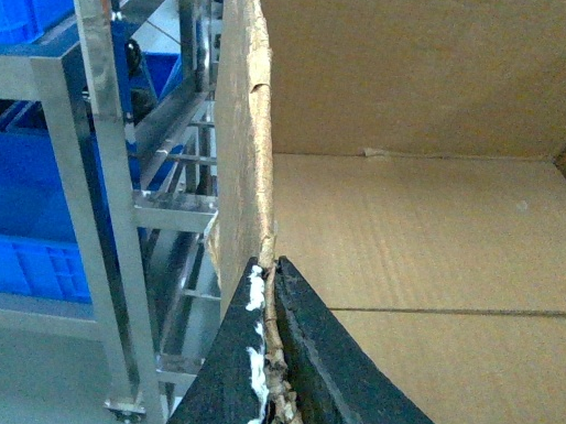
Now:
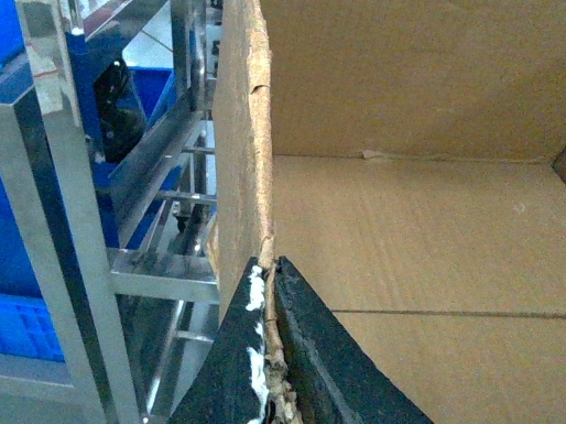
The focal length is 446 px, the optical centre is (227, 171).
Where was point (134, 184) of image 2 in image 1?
[150, 145]
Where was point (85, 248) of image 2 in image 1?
[114, 184]
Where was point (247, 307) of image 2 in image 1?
on the gripper
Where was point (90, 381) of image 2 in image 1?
[111, 316]
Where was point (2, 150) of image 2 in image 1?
[50, 97]
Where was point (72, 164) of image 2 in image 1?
[107, 108]
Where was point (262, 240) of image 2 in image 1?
on the gripper
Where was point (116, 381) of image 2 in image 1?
[134, 314]
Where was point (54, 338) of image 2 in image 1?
[79, 280]
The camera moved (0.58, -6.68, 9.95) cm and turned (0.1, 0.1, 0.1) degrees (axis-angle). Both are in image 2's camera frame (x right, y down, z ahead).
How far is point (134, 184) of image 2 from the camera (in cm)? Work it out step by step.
Match in image 1: (150, 145)
Lens distortion: small
With the camera's turn undone = (150, 145) rotated by (-0.1, -0.1, -0.1) degrees = (149, 146)
Parallax in y = 146 - 184 = -38 px
Pixels from centre = 146 - 171 = -25 px
Depth = (focal length * move down - pixels from centre * move ahead) / parallax = (446 * (-6.68) - (-25) * 9.95) / (-38) = (-2979.28 - (-248.75)) / (-38) = -2730.53 / (-38) = 71.9 cm
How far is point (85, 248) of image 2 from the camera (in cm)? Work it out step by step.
Match in image 1: (114, 184)
Lens distortion: small
With the camera's turn undone = (114, 184) rotated by (-0.1, -0.1, -0.1) degrees = (113, 185)
Parallax in y = 185 - 248 = -63 px
Pixels from centre = 185 - 171 = 14 px
Depth = (focal length * move down - pixels from centre * move ahead) / parallax = (446 * (-6.68) - 14 * 9.95) / (-63) = (-2979.28 - 139.3) / (-63) = -3118.58 / (-63) = 49.5 cm
